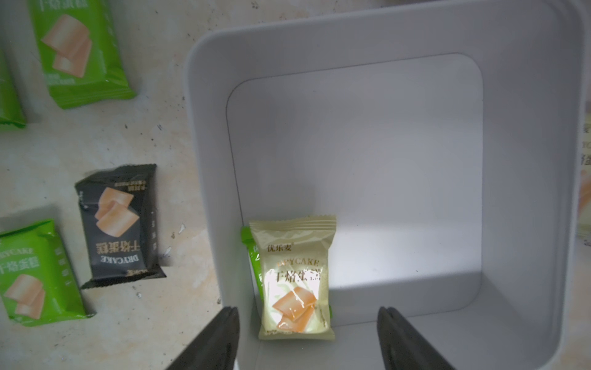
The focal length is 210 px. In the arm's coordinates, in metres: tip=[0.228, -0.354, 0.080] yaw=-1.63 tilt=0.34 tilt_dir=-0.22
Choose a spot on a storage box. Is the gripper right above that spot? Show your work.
Storage box: pixel (401, 118)
Going straight down, the gripper lands at: (296, 273)
Error right in the picture ≈ 0.075 m
Error up in the picture ≈ 0.090 m
Picture right, in the arm's axes = (cos(yaw), sin(yaw)) = (cos(-1.63), sin(-1.63)) = (-0.059, -0.998)
Picture up, in the arm's axes = (-sin(yaw), cos(yaw)) = (0.998, -0.059)
Move = error right × picture right + error up × picture up = 0.075 × (-0.059, -0.998) + 0.090 × (0.998, -0.059) = (0.085, -0.080) m
Target = tip + move = (0.228, -0.354) + (0.085, -0.080) = (0.313, -0.434) m
Length of the move = √(0.085² + (-0.080)²) = 0.117 m
Lined up (within 0.02 m)? 0.117 ≥ 0.02, so no
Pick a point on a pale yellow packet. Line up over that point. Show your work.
Pale yellow packet: pixel (294, 243)
Going straight down, the gripper lands at: (296, 273)
Error right in the picture ≈ -0.001 m
Error up in the picture ≈ 0.017 m
Picture right, in the arm's axes = (cos(yaw), sin(yaw)) = (cos(-1.63), sin(-1.63)) = (-0.059, -0.998)
Picture up, in the arm's axes = (-sin(yaw), cos(yaw)) = (0.998, -0.059)
Move = error right × picture right + error up × picture up = -0.001 × (-0.059, -0.998) + 0.017 × (0.998, -0.059) = (0.017, 0.000) m
Target = tip + move = (0.228, -0.354) + (0.017, 0.000) = (0.245, -0.354) m
Length of the move = √(0.017² + 0.000²) = 0.017 m
Lined up to begin with (within 0.02 m)? 0.017 < 0.02, so yes
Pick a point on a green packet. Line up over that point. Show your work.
Green packet: pixel (72, 25)
Going straight down, the gripper lands at: (296, 273)
Error right in the picture ≈ -0.135 m
Error up in the picture ≈ 0.140 m
Picture right, in the arm's axes = (cos(yaw), sin(yaw)) = (cos(-1.63), sin(-1.63)) = (-0.059, -0.998)
Picture up, in the arm's axes = (-sin(yaw), cos(yaw)) = (0.998, -0.059)
Move = error right × picture right + error up × picture up = -0.135 × (-0.059, -0.998) + 0.140 × (0.998, -0.059) = (0.148, 0.126) m
Target = tip + move = (0.228, -0.354) + (0.148, 0.126) = (0.376, -0.228) m
Length of the move = √(0.148² + 0.126²) = 0.194 m
Lined up to begin with (within 0.02 m)? 0.194 ≥ 0.02, so no
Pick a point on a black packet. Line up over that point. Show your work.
Black packet: pixel (115, 193)
Going straight down, the gripper lands at: (296, 273)
Error right in the picture ≈ -0.122 m
Error up in the picture ≈ 0.043 m
Picture right, in the arm's axes = (cos(yaw), sin(yaw)) = (cos(-1.63), sin(-1.63)) = (-0.059, -0.998)
Picture up, in the arm's axes = (-sin(yaw), cos(yaw)) = (0.998, -0.059)
Move = error right × picture right + error up × picture up = -0.122 × (-0.059, -0.998) + 0.043 × (0.998, -0.059) = (0.050, 0.119) m
Target = tip + move = (0.228, -0.354) + (0.050, 0.119) = (0.278, -0.235) m
Length of the move = √(0.050² + 0.119²) = 0.129 m
Lined up to begin with (within 0.02 m)? 0.129 ≥ 0.02, so no
